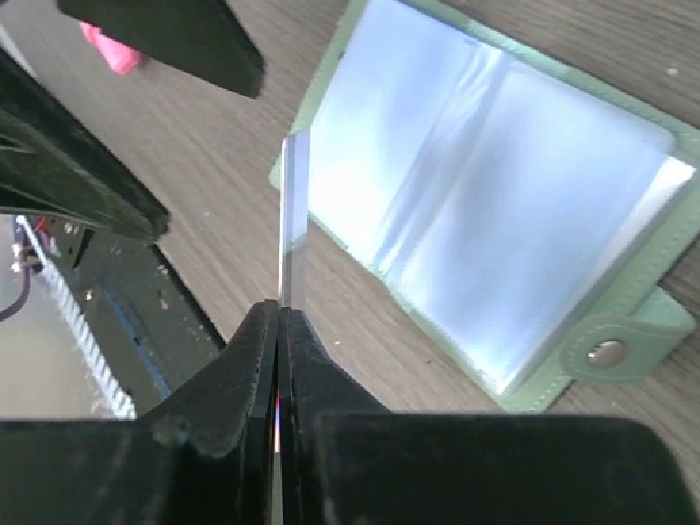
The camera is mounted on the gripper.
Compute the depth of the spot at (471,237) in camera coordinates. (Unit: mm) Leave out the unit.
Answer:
210
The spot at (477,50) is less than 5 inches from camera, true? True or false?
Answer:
false
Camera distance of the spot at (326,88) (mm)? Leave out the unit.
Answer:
260
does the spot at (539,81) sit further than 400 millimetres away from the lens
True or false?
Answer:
false
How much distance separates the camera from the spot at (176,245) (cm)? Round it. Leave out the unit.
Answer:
35
